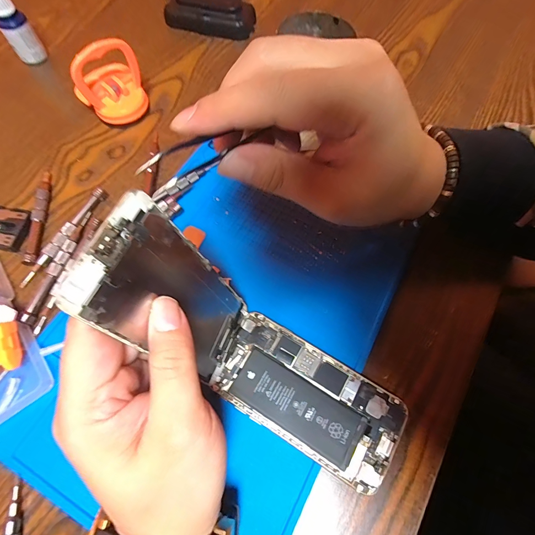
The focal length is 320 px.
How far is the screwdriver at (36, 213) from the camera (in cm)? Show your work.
Edges: (48, 171), (27, 265)
Actual size across the line of sight: about 8.6 cm
Size in pixels = sqrt((48 - 27)^2 + (265 - 171)^2) = 96 px
Depth = focal length * actual size / size in pixels = 320 * 8.6 / 96 = 28.7 cm
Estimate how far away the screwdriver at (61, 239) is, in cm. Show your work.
Edges: (103, 189), (19, 287)
Actual size across the line of sight: about 11.4 cm
Size in pixels = sqrt((103 - 19)^2 + (287 - 189)^2) = 129 px
Depth = focal length * actual size / size in pixels = 320 * 11.4 / 129 = 28.3 cm
